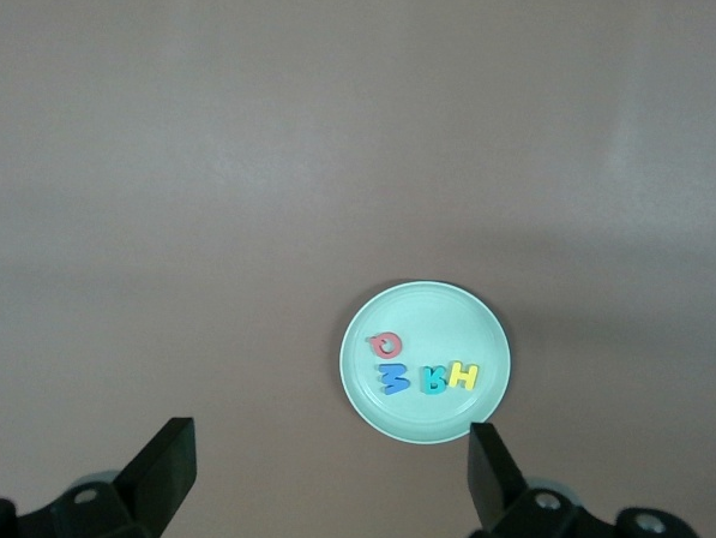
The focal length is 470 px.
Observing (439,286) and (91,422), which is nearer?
(439,286)

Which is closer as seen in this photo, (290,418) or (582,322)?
(582,322)

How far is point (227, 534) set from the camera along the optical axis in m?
0.627

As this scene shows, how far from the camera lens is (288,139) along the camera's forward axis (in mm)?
551

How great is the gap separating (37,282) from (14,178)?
0.134 m

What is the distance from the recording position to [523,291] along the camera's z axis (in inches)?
21.79

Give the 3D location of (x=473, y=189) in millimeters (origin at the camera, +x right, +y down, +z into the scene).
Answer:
(135, -93, 542)

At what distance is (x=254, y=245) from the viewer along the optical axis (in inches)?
22.49

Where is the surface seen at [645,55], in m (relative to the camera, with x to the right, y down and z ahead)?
(0.319, -0.236, 0.508)

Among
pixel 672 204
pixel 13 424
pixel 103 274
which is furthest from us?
pixel 13 424

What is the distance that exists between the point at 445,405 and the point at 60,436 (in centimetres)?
51.6

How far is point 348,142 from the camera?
1.791 ft

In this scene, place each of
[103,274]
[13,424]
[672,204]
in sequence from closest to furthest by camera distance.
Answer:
1. [672,204]
2. [103,274]
3. [13,424]

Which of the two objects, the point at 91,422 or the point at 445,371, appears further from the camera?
the point at 91,422

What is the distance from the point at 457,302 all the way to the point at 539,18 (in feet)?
1.085

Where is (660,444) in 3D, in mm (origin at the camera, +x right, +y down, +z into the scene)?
(374, 217, 566)

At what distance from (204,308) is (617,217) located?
1.669 ft

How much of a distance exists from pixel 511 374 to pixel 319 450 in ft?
0.864

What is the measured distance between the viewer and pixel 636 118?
0.517 meters

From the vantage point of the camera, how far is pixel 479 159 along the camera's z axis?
0.537 meters

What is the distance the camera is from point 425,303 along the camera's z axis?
560 millimetres

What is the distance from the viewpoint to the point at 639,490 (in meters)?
0.575

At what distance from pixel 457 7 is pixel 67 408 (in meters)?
0.700
